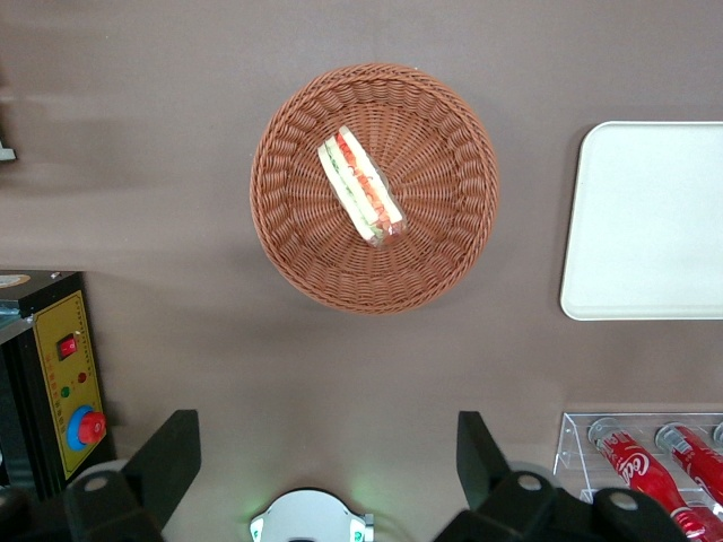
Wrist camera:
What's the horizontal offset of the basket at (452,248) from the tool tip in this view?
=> Lining my fingers up with the basket at (452,248) takes a sideways move of 5.0 inches to the right.
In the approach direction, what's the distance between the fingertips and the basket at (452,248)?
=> The forward offset of the basket at (452,248) from the gripper's fingertips along the gripper's pointing direction is 15.9 inches.
